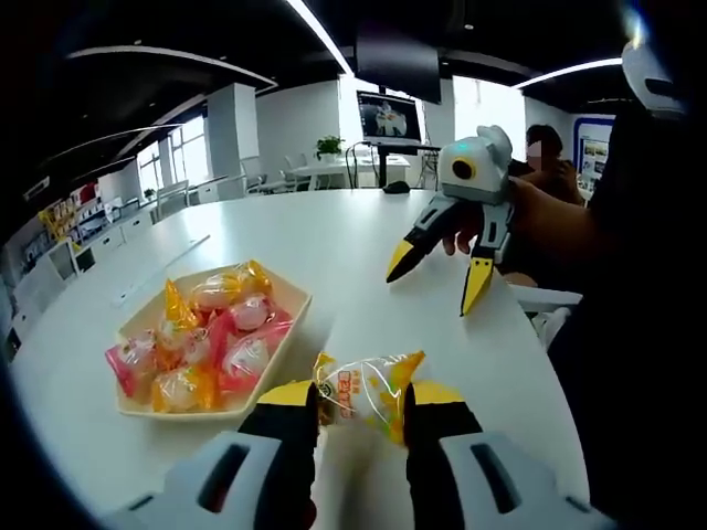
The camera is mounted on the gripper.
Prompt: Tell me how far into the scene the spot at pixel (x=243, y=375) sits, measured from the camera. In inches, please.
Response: 4.7

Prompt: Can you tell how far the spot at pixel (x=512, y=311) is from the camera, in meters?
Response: 0.204

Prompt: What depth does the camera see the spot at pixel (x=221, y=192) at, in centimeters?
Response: 263.8

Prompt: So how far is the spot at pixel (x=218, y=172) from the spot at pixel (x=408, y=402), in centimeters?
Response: 445.2

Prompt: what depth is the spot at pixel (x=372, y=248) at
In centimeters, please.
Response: 34.9

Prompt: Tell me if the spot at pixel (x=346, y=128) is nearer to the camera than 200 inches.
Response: yes

